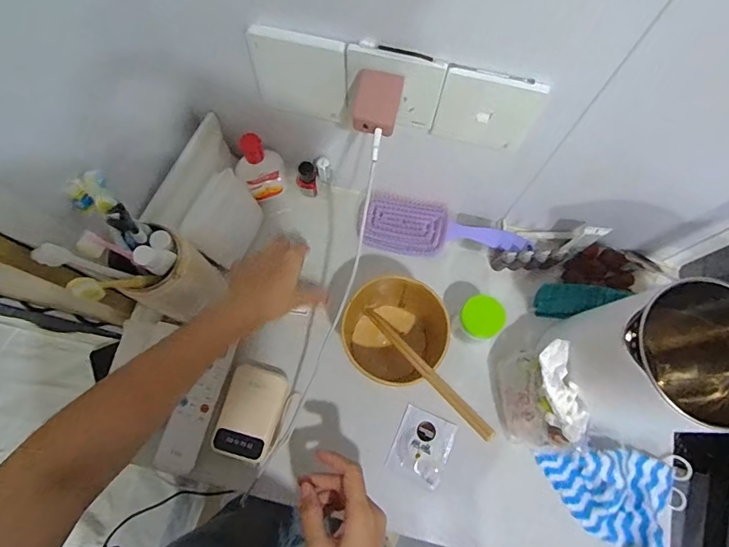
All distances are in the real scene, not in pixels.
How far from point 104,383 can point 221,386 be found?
0.175m

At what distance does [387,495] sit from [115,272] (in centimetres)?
37.5

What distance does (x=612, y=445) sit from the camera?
52.8cm

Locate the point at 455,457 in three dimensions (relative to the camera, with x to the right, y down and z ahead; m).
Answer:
(0.107, 0.215, 0.520)

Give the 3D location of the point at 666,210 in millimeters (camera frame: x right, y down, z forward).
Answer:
(338, -70, 498)

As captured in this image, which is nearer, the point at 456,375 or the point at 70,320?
the point at 456,375

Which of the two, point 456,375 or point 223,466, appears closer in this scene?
point 223,466

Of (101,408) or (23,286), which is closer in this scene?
(101,408)

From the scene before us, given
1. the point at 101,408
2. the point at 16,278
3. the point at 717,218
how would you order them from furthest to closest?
the point at 16,278 > the point at 717,218 > the point at 101,408

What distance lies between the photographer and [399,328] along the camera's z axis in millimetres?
566

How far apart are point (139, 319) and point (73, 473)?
0.242 metres

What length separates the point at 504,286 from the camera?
1.945 ft

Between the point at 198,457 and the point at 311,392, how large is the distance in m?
0.147

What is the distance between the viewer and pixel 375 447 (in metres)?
0.526

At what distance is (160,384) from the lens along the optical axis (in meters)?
0.375

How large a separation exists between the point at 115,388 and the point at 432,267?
1.299 feet

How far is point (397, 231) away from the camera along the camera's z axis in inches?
23.50

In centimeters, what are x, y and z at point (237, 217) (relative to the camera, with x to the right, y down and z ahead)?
(-15.8, -6.9, 55.1)

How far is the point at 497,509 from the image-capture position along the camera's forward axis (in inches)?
20.14

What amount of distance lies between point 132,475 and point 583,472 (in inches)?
30.78

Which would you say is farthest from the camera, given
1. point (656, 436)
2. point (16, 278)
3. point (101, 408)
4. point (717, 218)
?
point (16, 278)

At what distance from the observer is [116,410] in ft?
1.163

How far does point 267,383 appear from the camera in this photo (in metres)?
0.524
